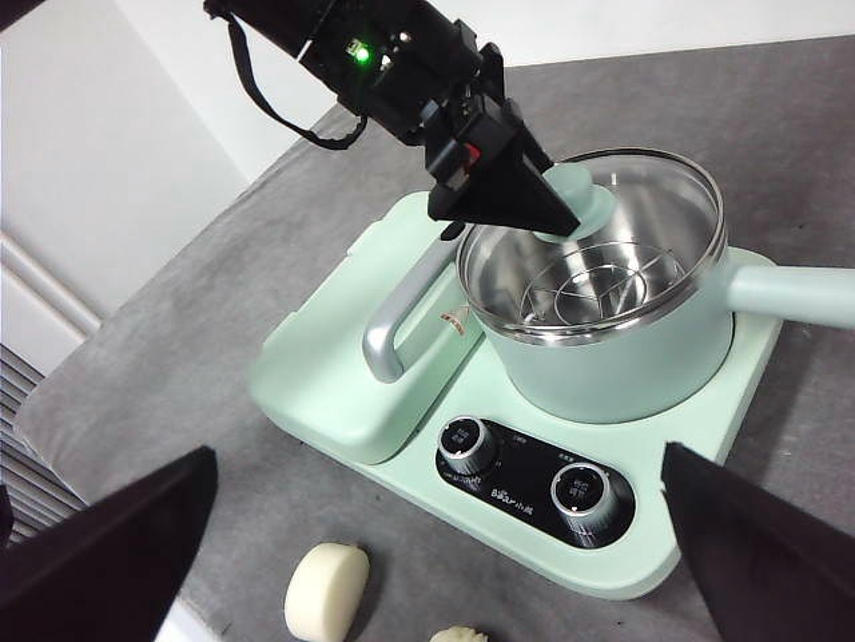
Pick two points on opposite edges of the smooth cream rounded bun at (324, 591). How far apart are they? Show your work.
Physical size: about 4.8 cm
Edge pixels: (292, 579), (358, 604)
Apparent size = sqrt((358 - 292)^2 + (604 - 579)^2) = 71 px
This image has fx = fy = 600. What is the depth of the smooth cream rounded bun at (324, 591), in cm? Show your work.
Distance from the camera = focal length * physical size / apparent size = 600 * 4.8 / 71 = 40.6 cm
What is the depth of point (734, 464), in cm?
37.9
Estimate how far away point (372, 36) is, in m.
0.294
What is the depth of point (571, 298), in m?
0.381
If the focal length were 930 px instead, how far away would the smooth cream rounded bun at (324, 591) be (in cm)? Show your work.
Distance from the camera = focal length * physical size / apparent size = 930 * 4.8 / 71 = 62.9 cm
